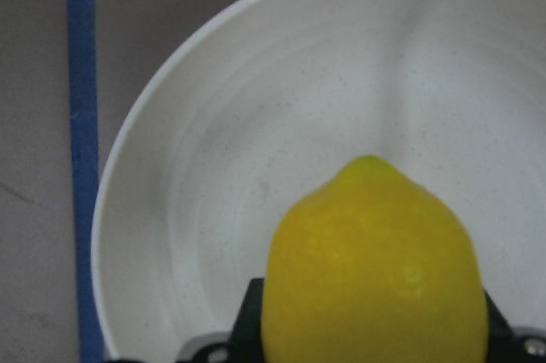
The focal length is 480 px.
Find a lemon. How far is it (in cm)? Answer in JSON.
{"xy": [373, 290], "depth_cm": 10.1}
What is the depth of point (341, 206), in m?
0.113
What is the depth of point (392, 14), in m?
0.154
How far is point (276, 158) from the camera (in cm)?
17.1
